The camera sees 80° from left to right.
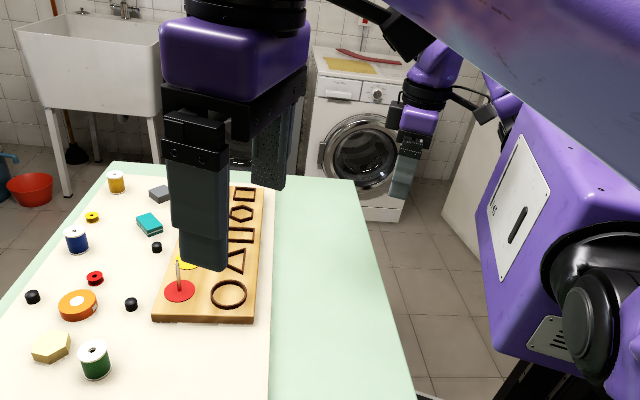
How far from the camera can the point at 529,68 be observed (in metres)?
0.099

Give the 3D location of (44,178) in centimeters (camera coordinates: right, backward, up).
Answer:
(-149.6, -206.7, 11.7)

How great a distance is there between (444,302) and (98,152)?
2.207 meters

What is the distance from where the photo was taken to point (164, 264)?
666mm

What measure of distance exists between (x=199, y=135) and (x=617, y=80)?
0.156 meters

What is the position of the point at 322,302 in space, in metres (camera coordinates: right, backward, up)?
(0.004, -0.658, -0.177)

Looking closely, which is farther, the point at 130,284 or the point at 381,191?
the point at 381,191

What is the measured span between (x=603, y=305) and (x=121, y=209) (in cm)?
79.1

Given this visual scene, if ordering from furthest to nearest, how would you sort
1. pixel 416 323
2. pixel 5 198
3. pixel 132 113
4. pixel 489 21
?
1. pixel 5 198
2. pixel 132 113
3. pixel 416 323
4. pixel 489 21

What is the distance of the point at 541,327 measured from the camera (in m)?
0.445

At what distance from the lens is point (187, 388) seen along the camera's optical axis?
491mm

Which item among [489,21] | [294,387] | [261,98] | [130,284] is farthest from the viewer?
[130,284]

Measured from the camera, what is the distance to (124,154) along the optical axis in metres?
2.556

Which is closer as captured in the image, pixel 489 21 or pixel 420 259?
pixel 489 21

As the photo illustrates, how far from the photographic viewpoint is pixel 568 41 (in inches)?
3.15

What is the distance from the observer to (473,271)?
6.675 ft

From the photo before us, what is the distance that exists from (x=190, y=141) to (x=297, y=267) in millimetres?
561

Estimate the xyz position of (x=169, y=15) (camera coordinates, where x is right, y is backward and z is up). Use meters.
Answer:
(-0.844, -2.134, 1.034)

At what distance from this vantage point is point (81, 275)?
621 millimetres

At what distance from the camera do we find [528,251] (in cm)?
45.5

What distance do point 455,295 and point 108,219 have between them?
5.276 feet

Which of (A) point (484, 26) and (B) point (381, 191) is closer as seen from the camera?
(A) point (484, 26)

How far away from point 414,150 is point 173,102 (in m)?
0.402
